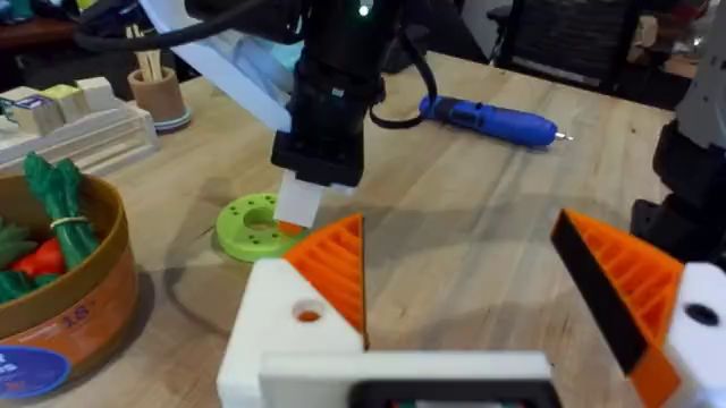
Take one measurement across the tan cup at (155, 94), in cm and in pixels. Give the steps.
Physical size ≈ 5.5 cm
Edge pixels: (137, 100), (179, 88)
Size in pixels = √((179 − 137)² + (100 − 88)²) = 44 px
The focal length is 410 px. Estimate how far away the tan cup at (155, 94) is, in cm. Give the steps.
Depth = focal length × physical size ÷ size in pixels = 410 × 5.5 ÷ 44 = 51.2 cm
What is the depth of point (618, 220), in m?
0.49
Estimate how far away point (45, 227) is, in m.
0.33
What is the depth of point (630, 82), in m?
1.63
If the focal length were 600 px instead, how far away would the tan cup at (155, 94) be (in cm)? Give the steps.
Depth = focal length × physical size ÷ size in pixels = 600 × 5.5 ÷ 44 = 75.0 cm
